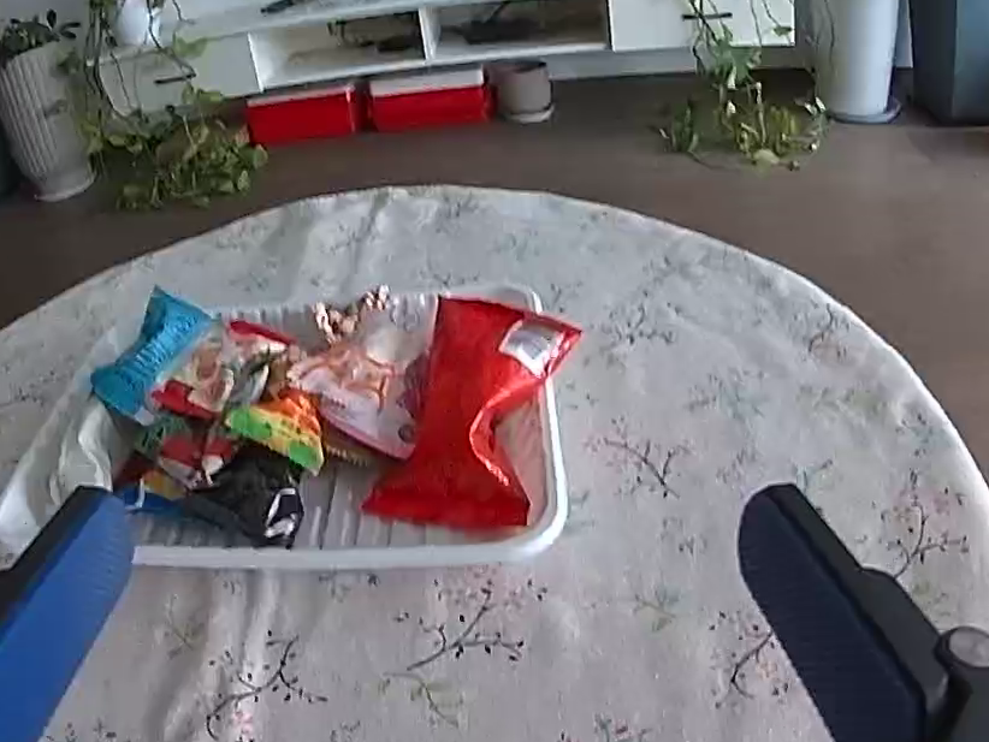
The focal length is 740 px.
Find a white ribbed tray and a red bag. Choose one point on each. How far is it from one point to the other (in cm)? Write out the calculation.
White ribbed tray: at (80, 443), depth ≈ 33.1 cm
Red bag: at (493, 356), depth ≈ 33.3 cm
Difference in the image plane ≈ 20.9 cm
Depth difference = 33.3 − 33.1 = 0.2 cm
Distance = √(difference in the image plane² + depth difference²) = √(20.9² + 0.2²) = 20.9 cm
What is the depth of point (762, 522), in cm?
9.7
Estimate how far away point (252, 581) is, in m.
0.305
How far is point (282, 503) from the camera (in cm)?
32.1
